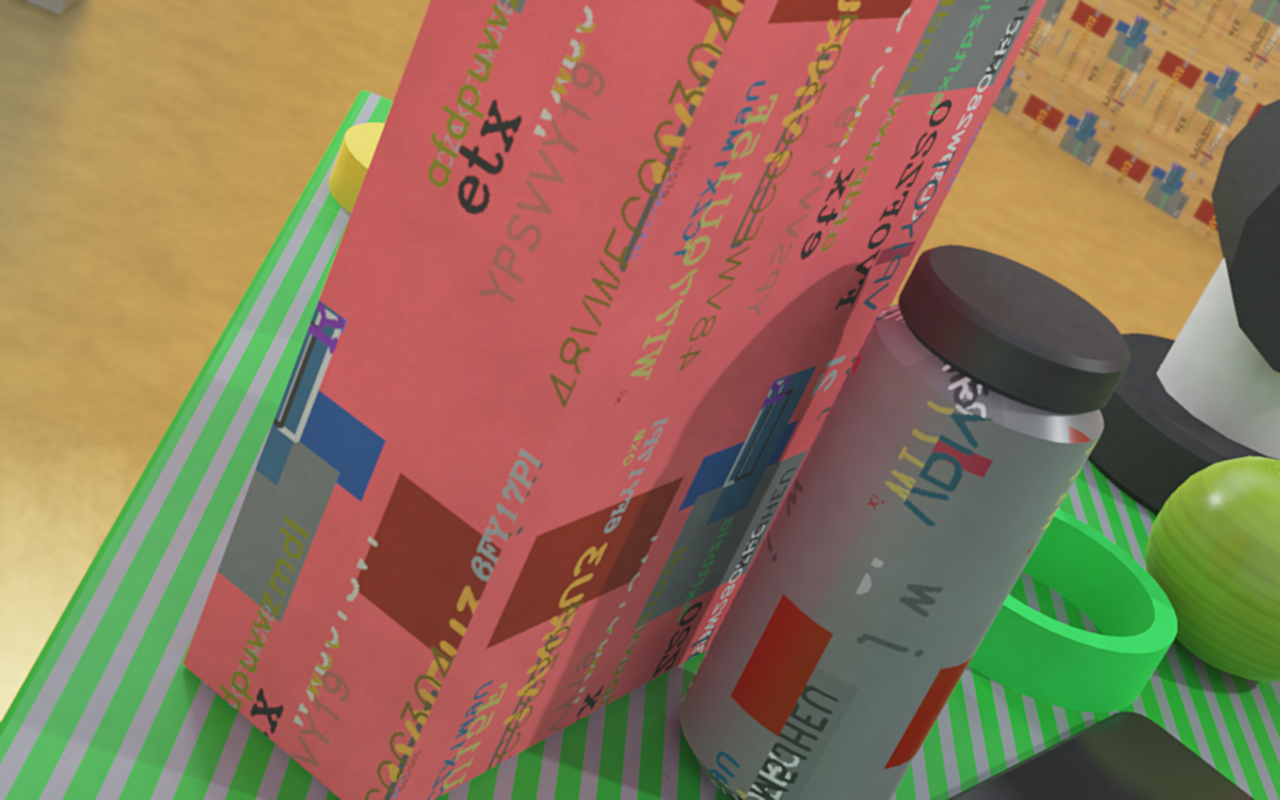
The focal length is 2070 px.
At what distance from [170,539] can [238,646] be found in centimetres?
6.4

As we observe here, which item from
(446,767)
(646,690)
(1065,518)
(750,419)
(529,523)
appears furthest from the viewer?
(1065,518)

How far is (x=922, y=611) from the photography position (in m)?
0.493

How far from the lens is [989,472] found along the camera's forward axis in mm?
476

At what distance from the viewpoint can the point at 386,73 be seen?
2833 mm

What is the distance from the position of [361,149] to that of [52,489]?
1.005m

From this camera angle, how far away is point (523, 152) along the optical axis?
41.1 centimetres

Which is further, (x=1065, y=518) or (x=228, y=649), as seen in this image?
(x=1065, y=518)

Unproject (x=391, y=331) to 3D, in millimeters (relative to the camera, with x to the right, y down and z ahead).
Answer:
(-52, -14, 436)

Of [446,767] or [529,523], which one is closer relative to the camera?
[529,523]

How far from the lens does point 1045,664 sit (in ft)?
2.083

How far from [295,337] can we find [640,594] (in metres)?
0.188

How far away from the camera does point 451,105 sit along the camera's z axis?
1.371ft

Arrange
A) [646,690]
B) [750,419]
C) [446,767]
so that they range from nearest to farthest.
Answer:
1. [446,767]
2. [750,419]
3. [646,690]

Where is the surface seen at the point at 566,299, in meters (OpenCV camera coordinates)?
(-0.015, -0.020, 0.411)

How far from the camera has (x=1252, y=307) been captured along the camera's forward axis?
0.774 meters

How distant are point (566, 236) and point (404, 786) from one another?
135mm

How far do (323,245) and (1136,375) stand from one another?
1.093 feet

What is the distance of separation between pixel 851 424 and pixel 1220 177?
418 mm

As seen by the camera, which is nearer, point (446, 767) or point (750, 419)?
point (446, 767)

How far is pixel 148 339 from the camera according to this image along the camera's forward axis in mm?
1946

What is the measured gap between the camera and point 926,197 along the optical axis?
520 mm

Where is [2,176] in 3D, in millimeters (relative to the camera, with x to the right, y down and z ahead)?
(-652, -229, 2115)
